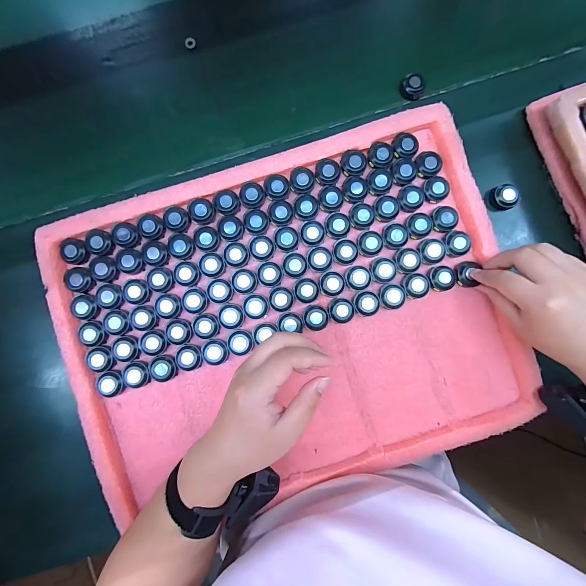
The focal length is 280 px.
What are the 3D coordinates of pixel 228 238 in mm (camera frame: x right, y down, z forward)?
(-74, -62, 322)

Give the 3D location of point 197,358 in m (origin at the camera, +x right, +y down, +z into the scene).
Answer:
(-0.108, 0.074, 0.318)

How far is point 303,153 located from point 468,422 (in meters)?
0.362

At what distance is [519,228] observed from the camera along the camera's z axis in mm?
356

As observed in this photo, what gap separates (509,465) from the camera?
2.346 ft

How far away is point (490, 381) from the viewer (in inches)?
12.94

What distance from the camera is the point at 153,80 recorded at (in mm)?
412

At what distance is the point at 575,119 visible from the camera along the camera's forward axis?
1.003 ft

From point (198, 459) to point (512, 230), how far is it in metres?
0.438

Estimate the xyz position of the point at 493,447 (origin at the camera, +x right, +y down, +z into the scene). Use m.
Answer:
(0.536, 0.414, 0.754)

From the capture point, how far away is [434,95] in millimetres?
366

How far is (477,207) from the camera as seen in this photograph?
12.69 inches

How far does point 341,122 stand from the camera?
378 mm

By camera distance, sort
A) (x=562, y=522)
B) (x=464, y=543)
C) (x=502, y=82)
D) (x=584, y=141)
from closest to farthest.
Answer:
(x=464, y=543) → (x=584, y=141) → (x=502, y=82) → (x=562, y=522)

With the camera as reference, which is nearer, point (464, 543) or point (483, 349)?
point (464, 543)

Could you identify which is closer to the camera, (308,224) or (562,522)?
(308,224)

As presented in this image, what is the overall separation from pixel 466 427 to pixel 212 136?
481mm

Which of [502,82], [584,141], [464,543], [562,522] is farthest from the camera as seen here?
[562,522]

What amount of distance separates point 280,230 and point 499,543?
1.053 feet

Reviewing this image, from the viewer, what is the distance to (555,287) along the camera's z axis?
0.249 meters

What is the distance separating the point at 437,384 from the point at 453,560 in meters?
0.165

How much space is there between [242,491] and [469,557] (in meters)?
0.187

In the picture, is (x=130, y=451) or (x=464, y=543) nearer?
(x=464, y=543)
